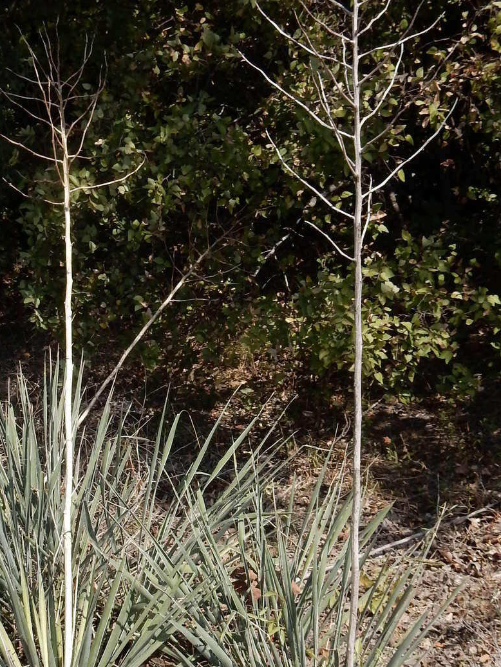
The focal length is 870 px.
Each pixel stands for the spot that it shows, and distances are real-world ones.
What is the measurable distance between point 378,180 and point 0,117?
2130 mm

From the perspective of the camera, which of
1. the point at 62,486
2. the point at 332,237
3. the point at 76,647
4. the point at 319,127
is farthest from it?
the point at 332,237

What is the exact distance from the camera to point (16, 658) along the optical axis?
2.57m

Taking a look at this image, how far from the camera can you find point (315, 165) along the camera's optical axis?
4.50 metres

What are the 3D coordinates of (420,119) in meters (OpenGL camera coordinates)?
(0.88, 1.10, -4.79)

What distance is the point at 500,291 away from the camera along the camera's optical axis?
499 cm

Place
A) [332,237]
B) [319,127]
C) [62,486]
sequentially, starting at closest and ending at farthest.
[62,486]
[319,127]
[332,237]

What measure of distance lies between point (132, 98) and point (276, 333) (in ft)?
4.75

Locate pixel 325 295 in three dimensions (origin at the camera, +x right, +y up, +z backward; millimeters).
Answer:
(369, 180, -4393)

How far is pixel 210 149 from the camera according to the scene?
181 inches

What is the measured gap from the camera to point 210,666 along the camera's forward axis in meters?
2.84

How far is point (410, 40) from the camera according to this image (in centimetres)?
468

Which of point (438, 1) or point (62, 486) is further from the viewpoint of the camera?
point (438, 1)

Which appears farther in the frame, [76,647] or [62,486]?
[62,486]

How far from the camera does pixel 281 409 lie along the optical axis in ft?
16.8

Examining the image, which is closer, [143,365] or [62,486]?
[62,486]

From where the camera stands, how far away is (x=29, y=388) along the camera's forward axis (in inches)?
216

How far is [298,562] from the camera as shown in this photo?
9.48 ft

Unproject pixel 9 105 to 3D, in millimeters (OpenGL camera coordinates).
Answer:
(-1372, 1283, -5099)

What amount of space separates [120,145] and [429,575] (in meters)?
2.65

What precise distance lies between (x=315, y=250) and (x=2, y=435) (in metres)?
2.16

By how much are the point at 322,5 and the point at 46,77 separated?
149 cm

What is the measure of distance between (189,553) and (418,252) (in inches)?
88.5
